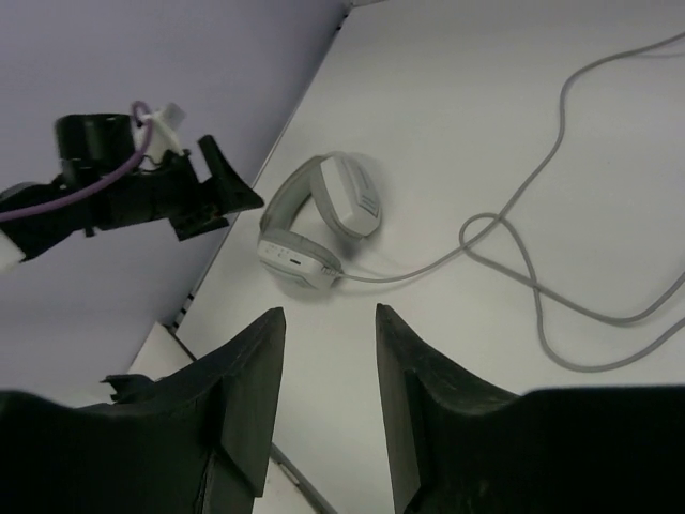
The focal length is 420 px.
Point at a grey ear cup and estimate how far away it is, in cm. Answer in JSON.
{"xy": [319, 193], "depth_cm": 48.9}
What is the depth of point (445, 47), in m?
0.590
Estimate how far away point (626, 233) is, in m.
0.354
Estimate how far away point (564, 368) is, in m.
0.344
